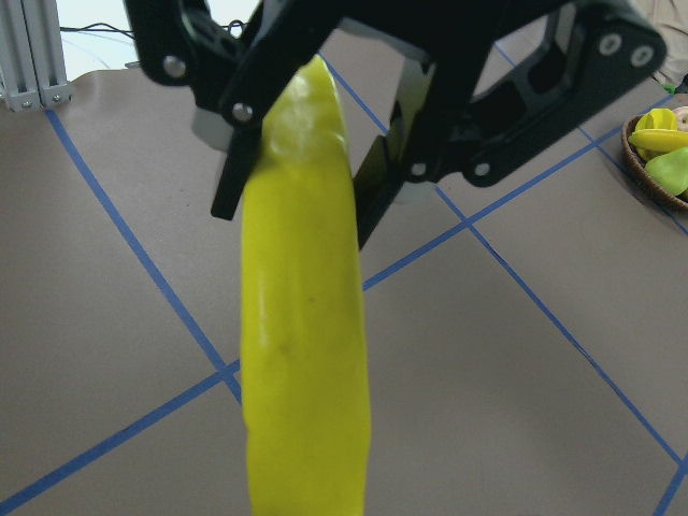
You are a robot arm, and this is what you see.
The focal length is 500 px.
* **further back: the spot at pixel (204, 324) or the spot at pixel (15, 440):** The spot at pixel (204, 324)
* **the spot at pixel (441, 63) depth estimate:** 126 mm
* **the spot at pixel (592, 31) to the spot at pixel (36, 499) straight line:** 461 mm
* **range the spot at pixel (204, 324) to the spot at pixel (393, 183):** 380 mm
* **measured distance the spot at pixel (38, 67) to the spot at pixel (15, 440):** 374 mm
